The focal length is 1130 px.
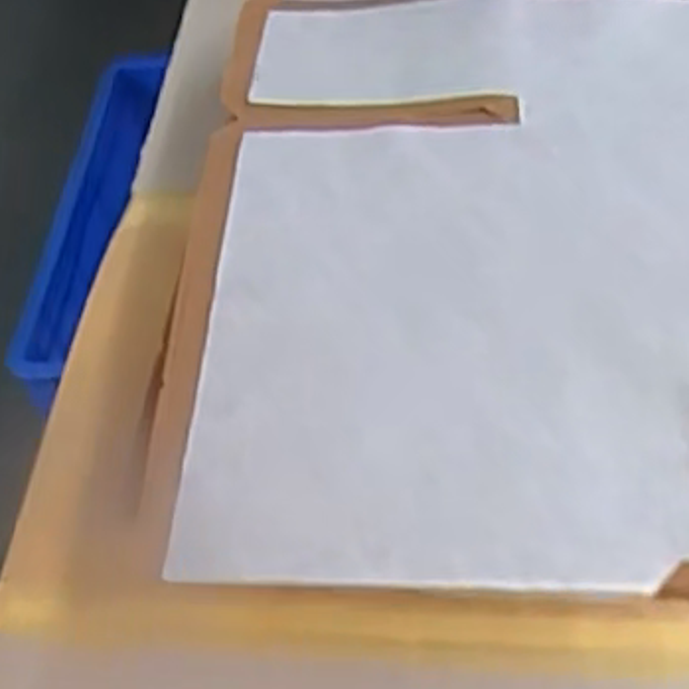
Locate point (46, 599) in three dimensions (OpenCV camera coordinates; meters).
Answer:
(-0.083, 0.071, 0.314)

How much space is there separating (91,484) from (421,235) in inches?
4.77

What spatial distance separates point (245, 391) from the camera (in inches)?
12.03

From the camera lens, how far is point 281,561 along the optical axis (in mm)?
269

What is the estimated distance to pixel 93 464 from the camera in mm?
336

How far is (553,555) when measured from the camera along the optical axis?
261 millimetres

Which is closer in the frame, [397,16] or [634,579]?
[634,579]

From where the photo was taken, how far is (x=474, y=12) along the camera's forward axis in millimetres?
401

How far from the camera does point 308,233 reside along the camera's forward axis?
33.6 cm

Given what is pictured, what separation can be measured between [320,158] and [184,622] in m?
0.149

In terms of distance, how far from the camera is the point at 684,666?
11.34 inches

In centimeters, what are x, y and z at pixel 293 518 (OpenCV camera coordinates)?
(-1.3, 4.3, 27.8)

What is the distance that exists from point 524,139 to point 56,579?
0.629 feet

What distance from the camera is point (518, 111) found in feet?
1.171

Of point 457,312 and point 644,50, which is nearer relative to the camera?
point 457,312

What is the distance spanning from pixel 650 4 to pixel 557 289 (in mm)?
140

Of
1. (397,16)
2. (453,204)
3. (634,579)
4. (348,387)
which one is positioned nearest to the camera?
(634,579)

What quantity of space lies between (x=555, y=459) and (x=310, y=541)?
0.063m

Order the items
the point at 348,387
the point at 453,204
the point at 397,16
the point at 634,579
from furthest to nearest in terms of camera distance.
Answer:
the point at 397,16
the point at 453,204
the point at 348,387
the point at 634,579

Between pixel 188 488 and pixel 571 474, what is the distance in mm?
96

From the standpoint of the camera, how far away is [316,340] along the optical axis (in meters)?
0.314

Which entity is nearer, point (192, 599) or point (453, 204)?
point (192, 599)

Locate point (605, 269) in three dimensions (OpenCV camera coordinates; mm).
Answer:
(73, -21, 315)
